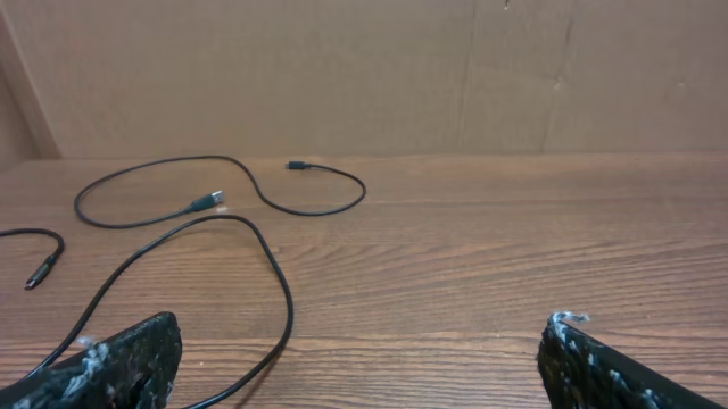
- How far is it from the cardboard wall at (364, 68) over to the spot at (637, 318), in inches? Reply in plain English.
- The direct distance between the cardboard wall at (364, 68) and the spot at (637, 318) works out to 17.9 inches.
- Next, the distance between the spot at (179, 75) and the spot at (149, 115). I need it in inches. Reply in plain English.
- Straight-line distance, the spot at (179, 75) to the spot at (149, 115): 3.4 inches.
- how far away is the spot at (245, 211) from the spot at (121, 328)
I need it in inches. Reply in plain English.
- The Euclidean distance from the spot at (121, 328) to the spot at (245, 211) measures 7.6 inches.
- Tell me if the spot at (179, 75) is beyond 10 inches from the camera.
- Yep.
